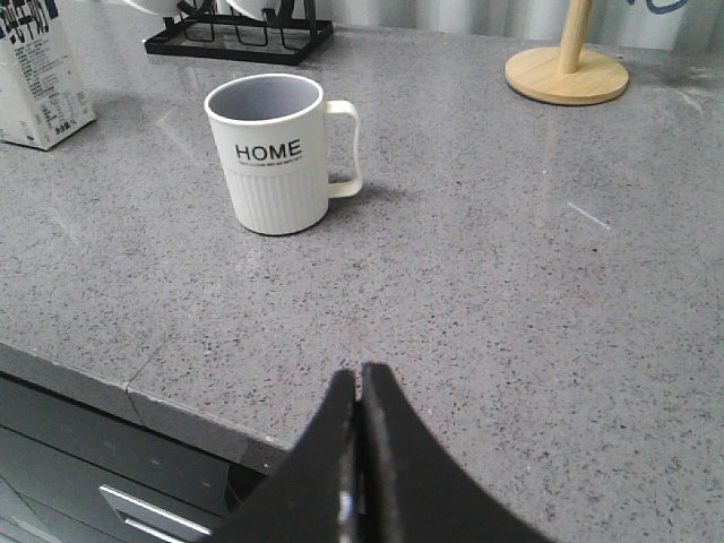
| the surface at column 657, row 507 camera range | 0.255 m. |
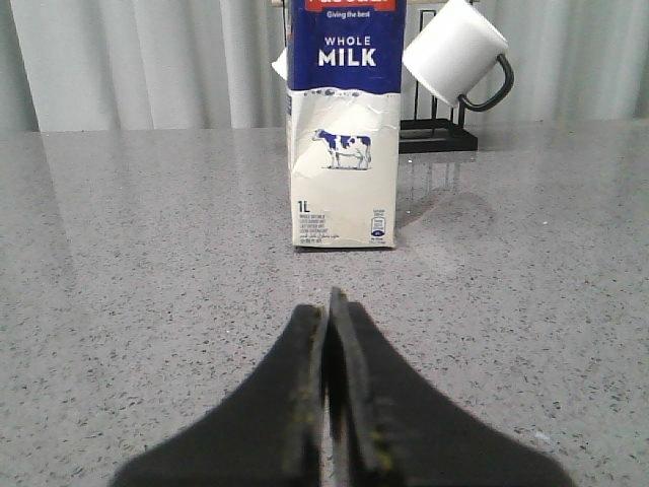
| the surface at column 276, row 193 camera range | 0.480 m. |
